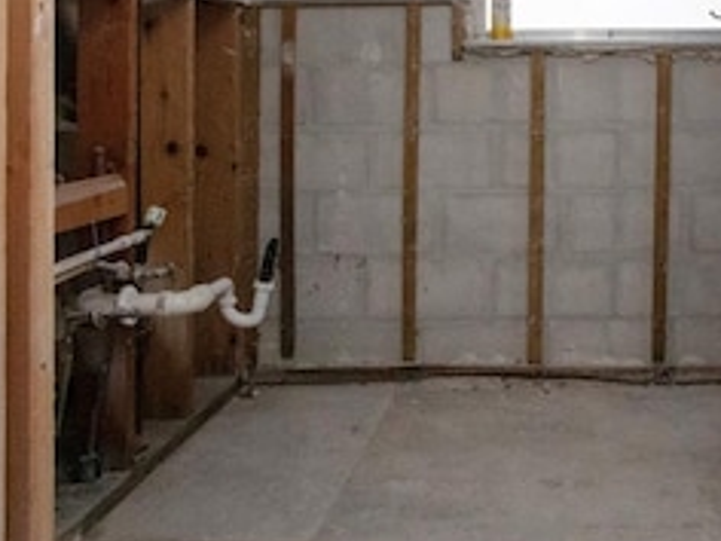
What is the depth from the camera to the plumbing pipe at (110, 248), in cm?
288.7
